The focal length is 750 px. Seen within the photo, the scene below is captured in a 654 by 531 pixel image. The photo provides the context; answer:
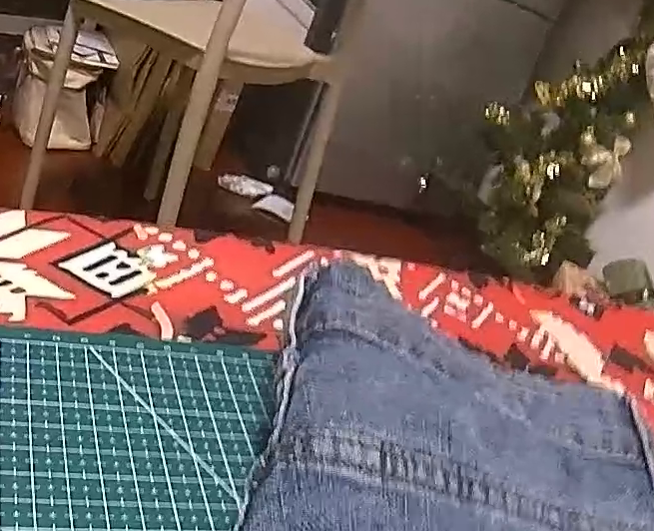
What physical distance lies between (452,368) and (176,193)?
84.7 centimetres

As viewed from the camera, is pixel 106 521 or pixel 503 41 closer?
pixel 106 521

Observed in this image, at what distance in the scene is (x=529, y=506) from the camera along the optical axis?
0.21 meters

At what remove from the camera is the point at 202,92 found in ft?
3.21

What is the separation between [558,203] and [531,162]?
0.11 m

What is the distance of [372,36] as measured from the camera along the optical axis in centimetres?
162.1

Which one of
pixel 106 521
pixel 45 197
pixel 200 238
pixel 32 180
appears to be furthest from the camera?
pixel 45 197

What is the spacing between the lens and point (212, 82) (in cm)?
97.5

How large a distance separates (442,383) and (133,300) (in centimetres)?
13.1

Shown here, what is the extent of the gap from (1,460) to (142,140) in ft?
4.92

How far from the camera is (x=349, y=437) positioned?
188mm

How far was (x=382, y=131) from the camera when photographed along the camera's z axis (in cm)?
175.8

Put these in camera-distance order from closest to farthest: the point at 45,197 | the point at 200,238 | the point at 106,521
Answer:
1. the point at 106,521
2. the point at 200,238
3. the point at 45,197

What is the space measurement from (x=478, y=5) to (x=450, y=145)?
36.5 centimetres

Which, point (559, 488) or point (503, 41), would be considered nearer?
point (559, 488)

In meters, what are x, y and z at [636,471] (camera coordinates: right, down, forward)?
(0.119, 0.072, 0.257)

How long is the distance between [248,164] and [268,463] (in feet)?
5.42

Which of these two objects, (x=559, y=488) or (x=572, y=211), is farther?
(x=572, y=211)

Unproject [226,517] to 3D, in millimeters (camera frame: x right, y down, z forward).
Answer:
(-29, 72, 204)

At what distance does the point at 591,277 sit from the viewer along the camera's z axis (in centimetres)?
149.7

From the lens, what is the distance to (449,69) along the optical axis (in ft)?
5.65

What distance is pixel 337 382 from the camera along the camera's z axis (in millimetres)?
206

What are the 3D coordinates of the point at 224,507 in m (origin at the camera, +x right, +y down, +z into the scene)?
(-0.030, 0.070, 0.207)
